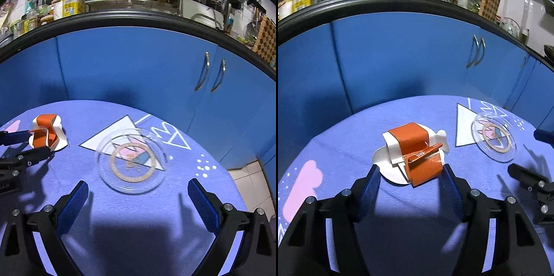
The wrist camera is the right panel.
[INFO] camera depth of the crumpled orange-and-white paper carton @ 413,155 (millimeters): 112
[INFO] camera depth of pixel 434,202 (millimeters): 115
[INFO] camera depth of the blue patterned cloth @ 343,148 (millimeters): 140
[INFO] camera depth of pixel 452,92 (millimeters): 398
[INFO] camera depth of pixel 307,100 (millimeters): 162
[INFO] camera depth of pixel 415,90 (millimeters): 305
